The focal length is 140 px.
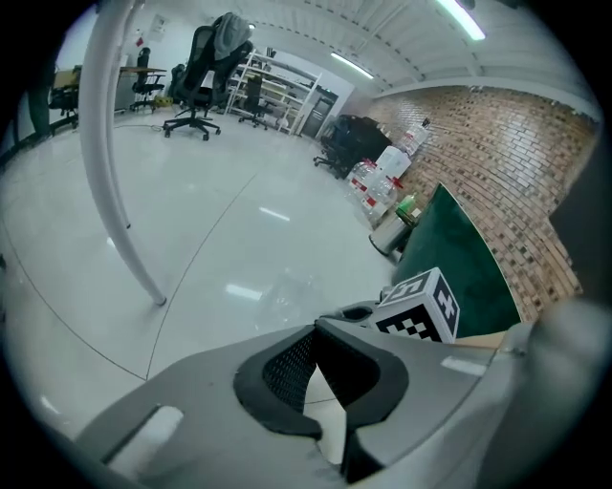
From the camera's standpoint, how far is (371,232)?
122.6 cm

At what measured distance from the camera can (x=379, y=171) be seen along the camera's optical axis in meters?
1.291

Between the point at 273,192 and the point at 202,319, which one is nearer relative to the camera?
the point at 202,319

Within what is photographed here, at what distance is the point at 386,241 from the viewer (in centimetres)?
100.9

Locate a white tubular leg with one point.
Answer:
(103,145)

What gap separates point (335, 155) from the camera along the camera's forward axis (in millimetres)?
1998

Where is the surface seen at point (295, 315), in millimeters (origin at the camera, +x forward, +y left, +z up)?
(436, 40, -223)

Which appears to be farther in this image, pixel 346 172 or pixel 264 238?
pixel 346 172

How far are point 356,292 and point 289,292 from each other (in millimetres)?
331

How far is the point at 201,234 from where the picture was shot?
1.483ft

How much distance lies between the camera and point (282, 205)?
2.702ft

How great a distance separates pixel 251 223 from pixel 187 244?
0.900ft

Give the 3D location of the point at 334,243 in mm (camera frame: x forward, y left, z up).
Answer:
(817, -148, 20)

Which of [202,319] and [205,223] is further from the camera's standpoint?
[205,223]

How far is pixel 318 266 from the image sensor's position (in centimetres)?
63.3

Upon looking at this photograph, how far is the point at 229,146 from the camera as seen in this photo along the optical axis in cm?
111.9

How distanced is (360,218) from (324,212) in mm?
505

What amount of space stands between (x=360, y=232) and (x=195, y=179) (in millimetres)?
1163

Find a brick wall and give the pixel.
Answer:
[497, 154]
